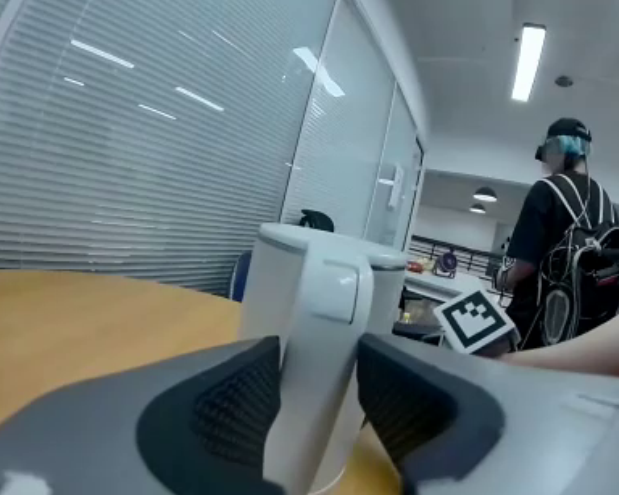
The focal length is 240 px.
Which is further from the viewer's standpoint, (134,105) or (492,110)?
(492,110)

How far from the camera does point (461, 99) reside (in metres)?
3.201

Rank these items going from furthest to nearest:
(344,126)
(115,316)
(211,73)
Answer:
(344,126), (211,73), (115,316)

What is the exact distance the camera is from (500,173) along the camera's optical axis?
10.699ft

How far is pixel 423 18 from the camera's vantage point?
1979 millimetres

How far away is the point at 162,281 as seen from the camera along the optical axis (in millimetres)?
739

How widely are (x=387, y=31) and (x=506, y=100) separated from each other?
2808mm

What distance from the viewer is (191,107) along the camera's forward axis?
645 millimetres

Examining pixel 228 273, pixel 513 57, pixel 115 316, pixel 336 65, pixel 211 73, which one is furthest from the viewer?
pixel 513 57

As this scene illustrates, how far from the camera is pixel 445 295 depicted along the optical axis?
137.5 centimetres

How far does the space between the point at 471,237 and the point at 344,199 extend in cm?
383.5

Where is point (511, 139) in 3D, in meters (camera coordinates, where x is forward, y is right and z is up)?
(3.085, 3.402, 1.758)

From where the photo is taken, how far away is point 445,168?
3702 millimetres

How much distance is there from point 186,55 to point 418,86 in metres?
3.014

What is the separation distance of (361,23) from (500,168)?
3516 mm

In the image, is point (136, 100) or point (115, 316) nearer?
point (115, 316)

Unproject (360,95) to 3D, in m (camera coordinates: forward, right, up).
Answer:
(1.439, 0.337, 1.025)

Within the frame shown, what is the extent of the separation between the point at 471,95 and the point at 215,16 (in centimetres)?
421.7

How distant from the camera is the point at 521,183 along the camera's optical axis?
10.216 feet

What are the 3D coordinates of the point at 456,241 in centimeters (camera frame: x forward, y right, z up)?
(425.3, 284.8, 8.1)

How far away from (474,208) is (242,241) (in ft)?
15.101

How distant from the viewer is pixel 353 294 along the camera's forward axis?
0.362 feet
